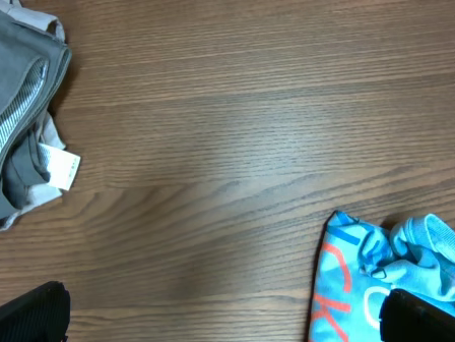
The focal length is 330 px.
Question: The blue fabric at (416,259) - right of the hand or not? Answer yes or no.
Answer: yes

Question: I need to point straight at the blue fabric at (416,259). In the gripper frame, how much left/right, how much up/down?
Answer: right 18.0cm, down 12.8cm

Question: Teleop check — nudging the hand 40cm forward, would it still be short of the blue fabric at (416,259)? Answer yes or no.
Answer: no

